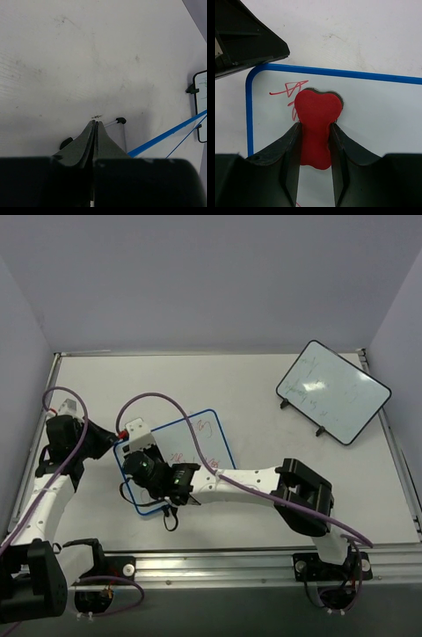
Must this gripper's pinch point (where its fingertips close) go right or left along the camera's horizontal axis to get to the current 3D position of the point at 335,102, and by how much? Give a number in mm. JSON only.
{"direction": "right", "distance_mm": 19}

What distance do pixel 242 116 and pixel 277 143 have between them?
0.208 m

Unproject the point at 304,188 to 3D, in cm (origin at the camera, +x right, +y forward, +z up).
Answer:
(-1.5, 18.2, -9.2)

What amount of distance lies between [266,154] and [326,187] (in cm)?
12.5

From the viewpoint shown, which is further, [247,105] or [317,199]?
[317,199]

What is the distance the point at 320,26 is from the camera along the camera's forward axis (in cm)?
34.2

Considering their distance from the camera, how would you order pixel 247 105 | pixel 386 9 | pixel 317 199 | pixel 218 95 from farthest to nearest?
pixel 386 9 → pixel 218 95 → pixel 317 199 → pixel 247 105

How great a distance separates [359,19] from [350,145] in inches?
13.16

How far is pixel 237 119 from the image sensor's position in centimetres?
27.4

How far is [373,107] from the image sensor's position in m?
0.154

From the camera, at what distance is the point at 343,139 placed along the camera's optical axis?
102 millimetres

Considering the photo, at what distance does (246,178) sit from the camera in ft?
0.131

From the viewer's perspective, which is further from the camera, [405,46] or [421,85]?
[405,46]

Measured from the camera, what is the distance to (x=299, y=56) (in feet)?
1.045

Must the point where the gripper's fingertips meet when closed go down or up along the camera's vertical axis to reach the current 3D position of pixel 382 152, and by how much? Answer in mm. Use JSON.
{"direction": "down", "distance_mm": 30}

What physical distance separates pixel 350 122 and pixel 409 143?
63 millimetres

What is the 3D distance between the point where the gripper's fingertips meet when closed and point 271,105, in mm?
40

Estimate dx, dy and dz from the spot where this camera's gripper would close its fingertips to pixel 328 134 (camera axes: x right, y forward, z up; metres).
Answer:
(0.014, -0.006, -0.008)

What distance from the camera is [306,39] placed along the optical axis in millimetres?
331

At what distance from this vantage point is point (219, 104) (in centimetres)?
28.0

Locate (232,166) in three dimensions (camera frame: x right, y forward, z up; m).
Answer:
(-0.017, 0.033, -0.013)

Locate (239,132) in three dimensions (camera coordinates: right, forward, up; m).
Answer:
(-0.127, 0.268, -0.047)

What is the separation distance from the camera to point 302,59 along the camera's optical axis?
1.040ft

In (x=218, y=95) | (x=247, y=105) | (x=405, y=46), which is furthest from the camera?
(x=405, y=46)

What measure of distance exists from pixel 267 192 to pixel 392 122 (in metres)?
0.134

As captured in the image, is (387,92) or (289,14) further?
(289,14)

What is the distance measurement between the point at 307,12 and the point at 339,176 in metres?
0.356
